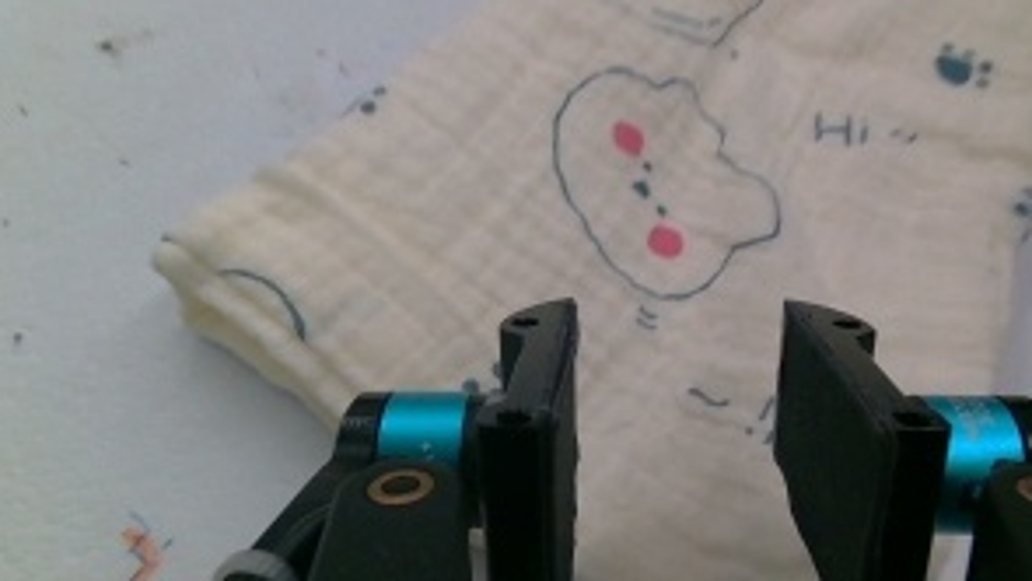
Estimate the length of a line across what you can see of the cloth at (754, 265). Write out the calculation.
Real size: about 14.8 cm
Edge pixels: (318, 137), (999, 337)
Size in the image = sqrt((999 - 318)^2 + (337 - 137)^2) = 710 px
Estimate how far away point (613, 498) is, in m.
0.135
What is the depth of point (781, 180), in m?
0.183
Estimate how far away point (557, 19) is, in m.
0.181
